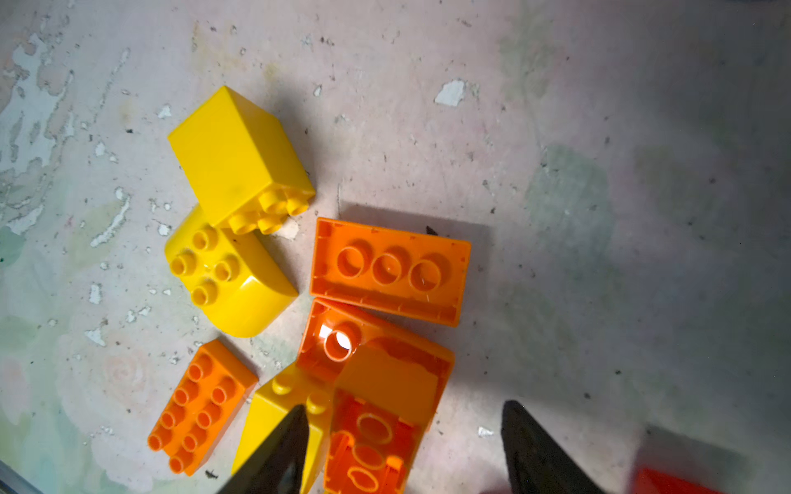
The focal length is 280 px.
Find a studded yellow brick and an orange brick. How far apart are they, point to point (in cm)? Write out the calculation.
Studded yellow brick: pixel (232, 146), depth ≈ 10.3 cm
Orange brick: pixel (215, 386), depth ≈ 13.5 cm
Gap across the image ≈ 10.1 cm
Depth gap = 13.5 − 10.3 = 3.2 cm
Straight-line distance = √(gap across the image² + depth gap²) = √(10.1² + 3.2²) = 10.6 cm
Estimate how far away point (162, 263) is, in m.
0.152
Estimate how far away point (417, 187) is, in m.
0.122
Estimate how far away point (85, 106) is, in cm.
15.4
